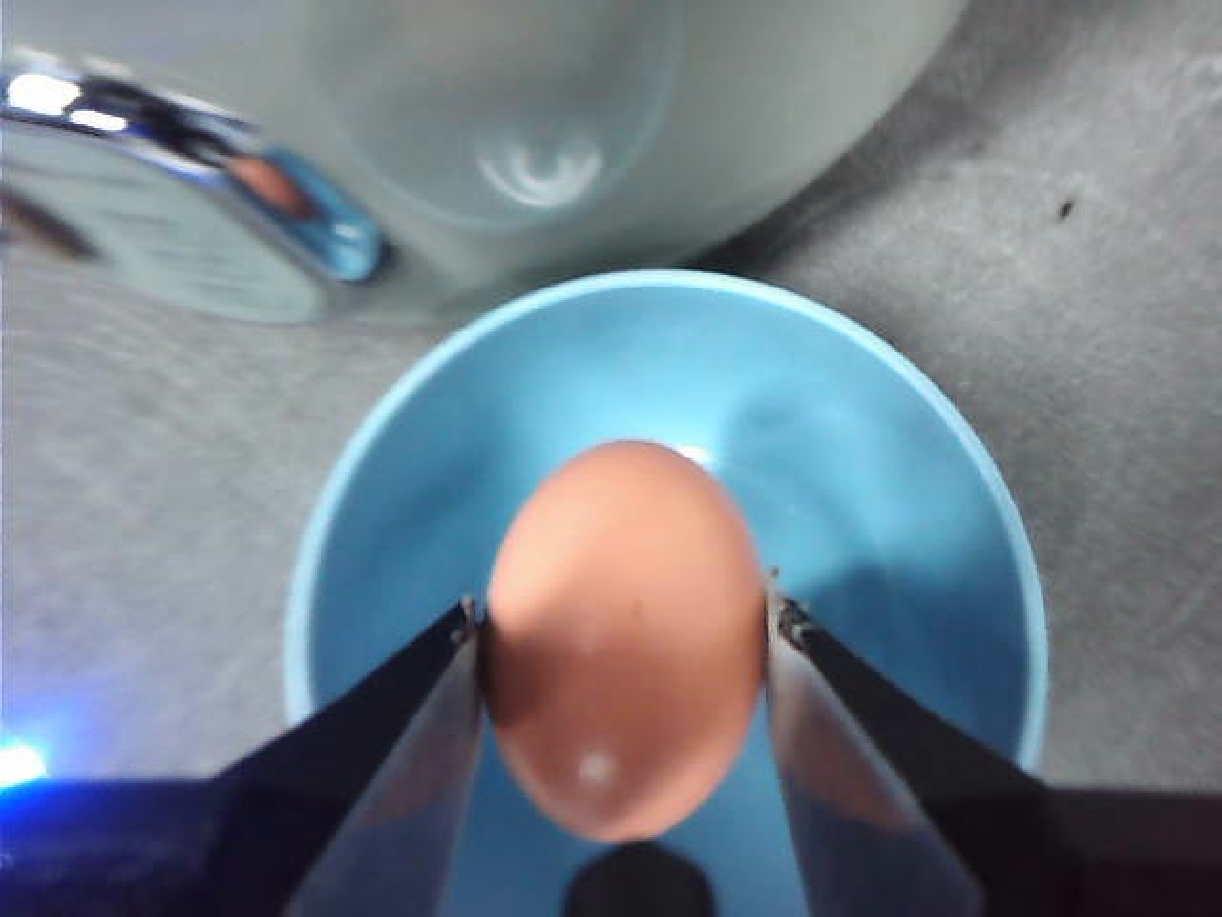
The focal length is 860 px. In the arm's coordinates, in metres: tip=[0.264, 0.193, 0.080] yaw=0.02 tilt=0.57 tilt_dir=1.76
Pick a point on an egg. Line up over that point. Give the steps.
Egg: pixel (623, 640)
Where the gripper would land: (633, 662)
Error right in the picture ≈ 0.000 m
Error up in the picture ≈ 0.003 m
Picture right, in the arm's axes = (cos(yaw), sin(yaw)) = (cos(0.02), sin(0.02)) = (1.000, 0.020)
Picture up, in the arm's axes = (-sin(yaw), cos(yaw)) = (-0.020, 1.000)
Move = error right × picture right + error up × picture up = 0.000 × (1.000, 0.020) + 0.003 × (-0.020, 1.000) = (0.000, 0.003) m
New position = tip + move = (0.264, 0.193) + (0.000, 0.003) = (0.264, 0.196) m
Distance to move = √(0.000² + 0.003²) = 0.003 m
Lined up before moving (within 0.02 m)? 0.003 < 0.02, so yes
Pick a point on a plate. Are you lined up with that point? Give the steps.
Plate: pixel (900, 497)
Where the gripper would land: (633, 662)
Error right in the picture ≈ 0.046 m
Error up in the picture ≈ 0.029 m
Picture right, in the arm's axes = (cos(yaw), sin(yaw)) = (cos(0.02), sin(0.02)) = (1.000, 0.020)
Picture up, in the arm's axes = (-sin(yaw), cos(yaw)) = (-0.020, 1.000)
Move = error right × picture right + error up × picture up = 0.046 × (1.000, 0.020) + 0.029 × (-0.020, 1.000) = (0.045, 0.030) m
New position = tip + move = (0.264, 0.193) + (0.045, 0.030) = (0.309, 0.223) m
Distance to move = √(0.045² + 0.030²) = 0.054 m
Lined up (within 0.02 m)? 0.054 ≥ 0.02, so no
